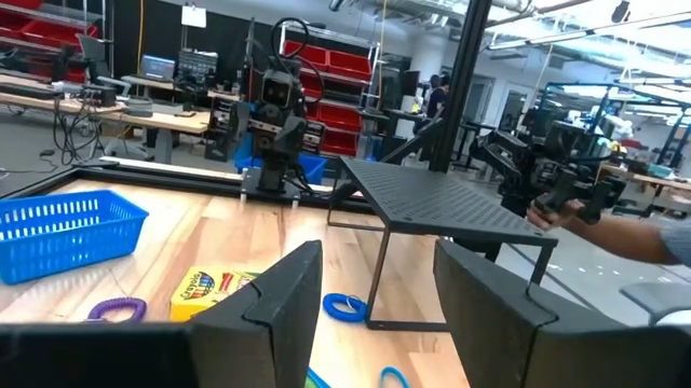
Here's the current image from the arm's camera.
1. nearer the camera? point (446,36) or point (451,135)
point (451,135)
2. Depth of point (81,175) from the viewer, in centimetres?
66.2 centimeters
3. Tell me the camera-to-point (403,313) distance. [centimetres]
44.6 centimeters
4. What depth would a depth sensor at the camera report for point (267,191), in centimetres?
74.2 centimeters
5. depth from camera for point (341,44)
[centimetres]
454.5 centimeters
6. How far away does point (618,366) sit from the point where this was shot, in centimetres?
4.3 centimeters
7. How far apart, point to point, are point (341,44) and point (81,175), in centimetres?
436.6 centimeters
